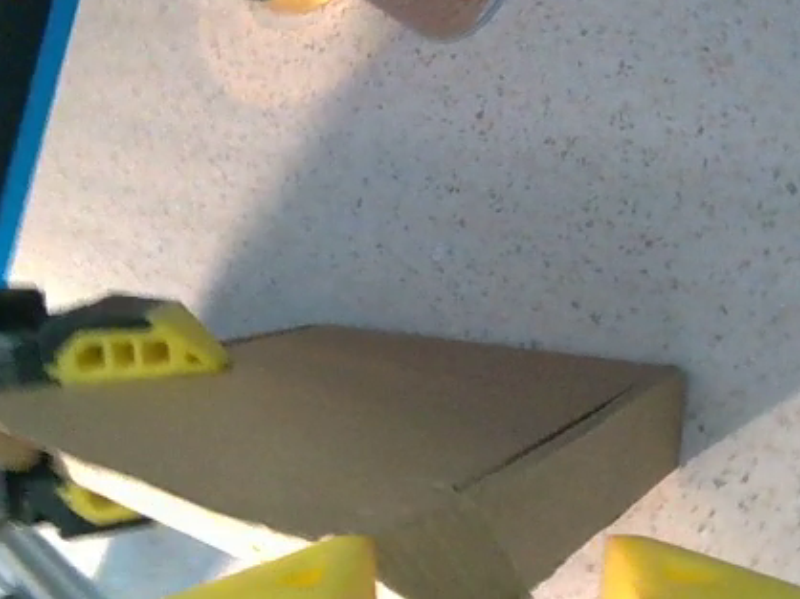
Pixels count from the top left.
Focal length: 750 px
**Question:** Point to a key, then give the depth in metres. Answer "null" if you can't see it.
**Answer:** null

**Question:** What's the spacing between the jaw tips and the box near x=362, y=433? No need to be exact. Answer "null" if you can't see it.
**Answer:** 0.14 m.

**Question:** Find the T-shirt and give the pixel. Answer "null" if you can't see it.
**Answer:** null

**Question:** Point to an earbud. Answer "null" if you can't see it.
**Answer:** null

